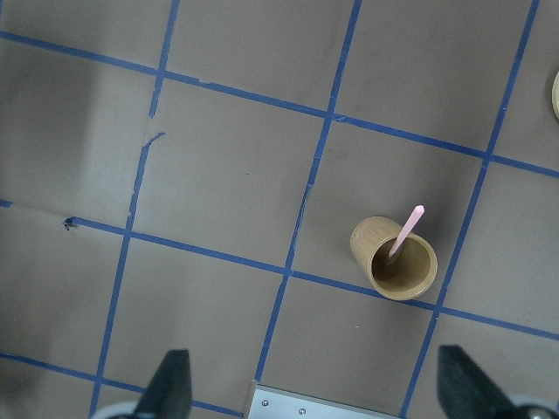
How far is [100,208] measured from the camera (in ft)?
1.961

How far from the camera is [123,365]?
24.98 inches

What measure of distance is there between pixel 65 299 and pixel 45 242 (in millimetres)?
93

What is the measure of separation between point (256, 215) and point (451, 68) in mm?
342

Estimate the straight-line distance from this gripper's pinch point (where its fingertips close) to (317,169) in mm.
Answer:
443

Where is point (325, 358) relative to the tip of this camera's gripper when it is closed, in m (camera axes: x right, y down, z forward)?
(0.056, 0.173, 0.469)

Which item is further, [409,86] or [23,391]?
[23,391]

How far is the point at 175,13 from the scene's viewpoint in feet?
1.822

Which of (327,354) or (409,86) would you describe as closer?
(409,86)

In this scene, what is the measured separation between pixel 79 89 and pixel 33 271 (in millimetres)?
282

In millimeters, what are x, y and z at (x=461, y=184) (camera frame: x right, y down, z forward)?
(260, -36, 587)

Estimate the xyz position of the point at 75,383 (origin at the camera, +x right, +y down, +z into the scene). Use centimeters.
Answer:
(-32.5, 27.5, 64.0)

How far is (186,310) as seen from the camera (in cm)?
61.9

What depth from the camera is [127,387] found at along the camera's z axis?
640mm

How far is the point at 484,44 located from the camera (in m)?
0.557

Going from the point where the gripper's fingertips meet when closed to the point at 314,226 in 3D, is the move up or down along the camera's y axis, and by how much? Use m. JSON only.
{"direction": "up", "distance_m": 0.033}

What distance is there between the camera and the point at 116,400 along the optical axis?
0.643m

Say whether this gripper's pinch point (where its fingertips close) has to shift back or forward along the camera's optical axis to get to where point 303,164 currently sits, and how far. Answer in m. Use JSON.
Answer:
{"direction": "forward", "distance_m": 0.425}

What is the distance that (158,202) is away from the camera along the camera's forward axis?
1.952 feet

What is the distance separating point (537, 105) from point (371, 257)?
0.340 m

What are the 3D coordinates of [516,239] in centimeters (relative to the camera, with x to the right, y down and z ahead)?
(34.7, 4.4, 59.8)

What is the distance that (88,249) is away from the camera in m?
0.607

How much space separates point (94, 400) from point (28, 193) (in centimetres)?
33.9

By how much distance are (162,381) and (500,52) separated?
61.5cm

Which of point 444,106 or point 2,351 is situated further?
point 2,351
